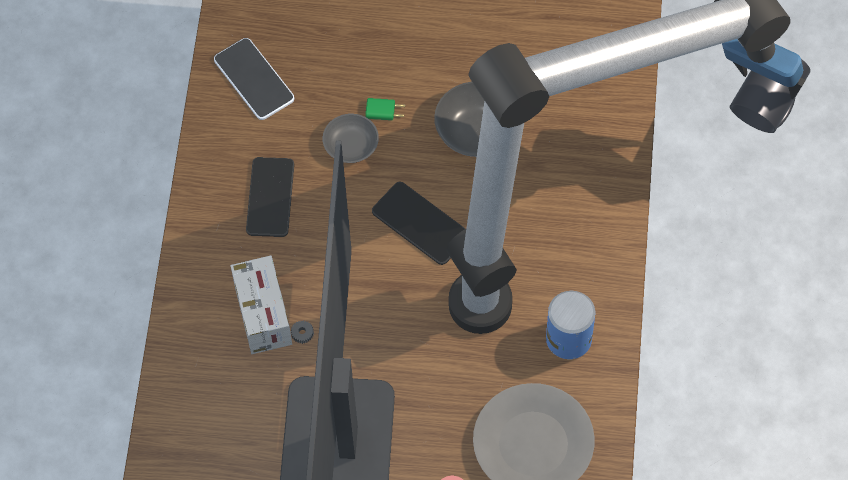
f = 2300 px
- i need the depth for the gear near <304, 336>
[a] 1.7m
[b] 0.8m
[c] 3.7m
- [c]
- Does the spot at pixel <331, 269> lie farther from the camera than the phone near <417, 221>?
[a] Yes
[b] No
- [b]
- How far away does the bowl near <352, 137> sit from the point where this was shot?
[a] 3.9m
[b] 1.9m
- [a]
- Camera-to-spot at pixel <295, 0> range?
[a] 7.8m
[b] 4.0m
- [b]
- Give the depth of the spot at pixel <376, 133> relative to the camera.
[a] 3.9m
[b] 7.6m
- [a]
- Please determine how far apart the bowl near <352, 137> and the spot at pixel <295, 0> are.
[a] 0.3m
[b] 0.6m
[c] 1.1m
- [a]
